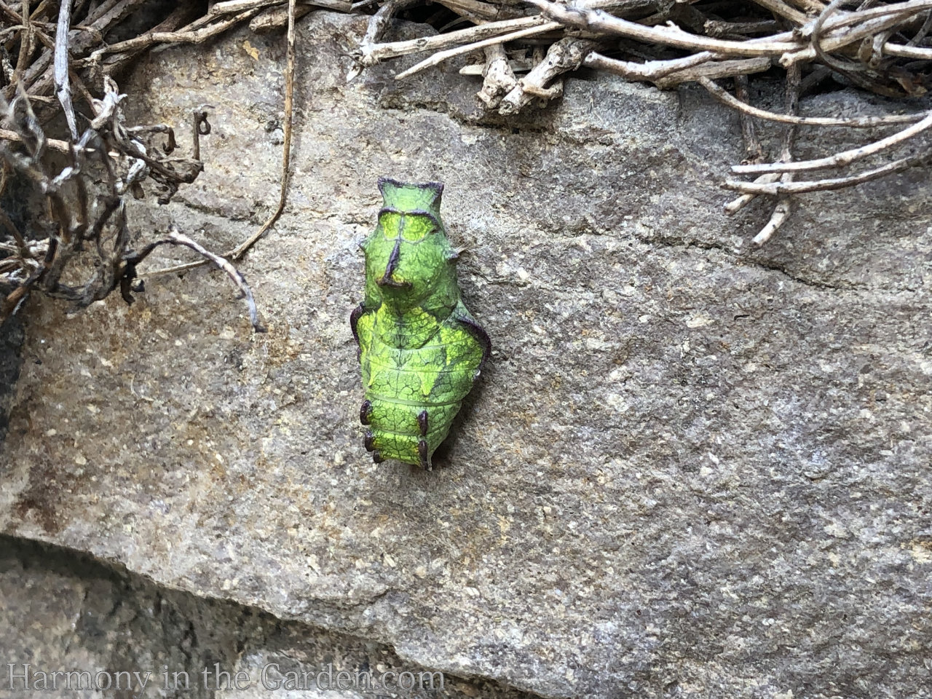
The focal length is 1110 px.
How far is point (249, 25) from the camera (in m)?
0.124
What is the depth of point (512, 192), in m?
0.119
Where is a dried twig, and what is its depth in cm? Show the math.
Position in the image: (784, 156)
Edges: (761, 245), (799, 65)
Size in the image = sqrt((799 - 761)**2 + (245 - 65)**2) = 184 px
True size ~ 1.8 cm
Depth = focal length * true size / size in the image = 1110 * 1.8 / 184 = 10.9 cm
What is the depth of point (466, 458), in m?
0.122
